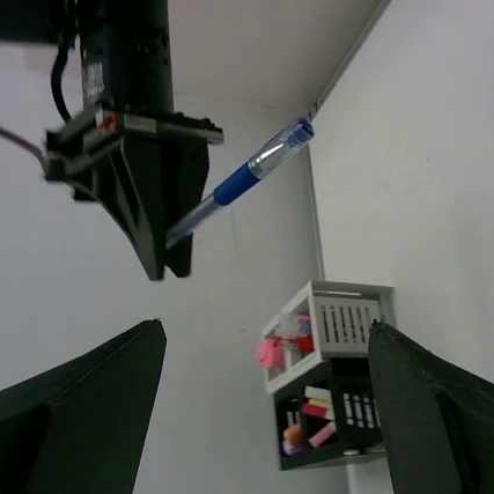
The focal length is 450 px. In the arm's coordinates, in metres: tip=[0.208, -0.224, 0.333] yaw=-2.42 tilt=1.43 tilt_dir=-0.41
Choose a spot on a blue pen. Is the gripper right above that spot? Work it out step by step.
Blue pen: at (287, 144)
Where the gripper would land: right of the image
Error right in the image: about -0.009 m
Error up in the image: about 0.077 m
Image right, in the arm's axes = (cos(yaw), sin(yaw)) = (cos(-2.42), sin(-2.42)) = (-0.751, -0.661)
Image up, in the arm's axes = (-sin(yaw), cos(yaw)) = (0.661, -0.751)
Move = error right * image right + error up * image up = -0.009 * (-0.751, -0.661) + 0.077 * (0.661, -0.751) = (0.058, -0.052) m
Goal = tip + move = (0.208, -0.224) + (0.058, -0.052) = (0.266, -0.276) m
Length of the move = sqrt(0.058^2 + (-0.052)^2) = 0.078 m
Lined up (within 0.02 m)? 0.078 >= 0.02, so no
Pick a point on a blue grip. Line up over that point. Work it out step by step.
Blue grip: at (241, 179)
Where the gripper would land: right of the image
Error right in the image: about -0.037 m
Error up in the image: about 0.073 m
Image right, in the arm's axes = (cos(yaw), sin(yaw)) = (cos(-2.42), sin(-2.42)) = (-0.751, -0.661)
Image up, in the arm's axes = (-sin(yaw), cos(yaw)) = (0.661, -0.751)
Move = error right * image right + error up * image up = -0.037 * (-0.751, -0.661) + 0.073 * (0.661, -0.751) = (0.076, -0.030) m
Goal = tip + move = (0.208, -0.224) + (0.076, -0.030) = (0.284, -0.254) m
Length of the move = sqrt(0.076^2 + (-0.030)^2) = 0.082 m
Lined up to begin with (within 0.02 m)? 0.082 >= 0.02, so no
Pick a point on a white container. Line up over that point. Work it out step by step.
White container: at (341, 311)
Where the gripper would land: right of the image
Error right in the image: about -0.381 m
Error up in the image: about 0.077 m
Image right, in the arm's axes = (cos(yaw), sin(yaw)) = (cos(-2.42), sin(-2.42)) = (-0.751, -0.661)
Image up, in the arm's axes = (-sin(yaw), cos(yaw)) = (0.661, -0.751)
Move = error right * image right + error up * image up = -0.381 * (-0.751, -0.661) + 0.077 * (0.661, -0.751) = (0.337, 0.194) m
Goal = tip + move = (0.208, -0.224) + (0.337, 0.194) = (0.545, -0.030) m
Length of the move = sqrt(0.337^2 + 0.194^2) = 0.389 m
Lined up to begin with (within 0.02 m)? 0.389 >= 0.02, so no
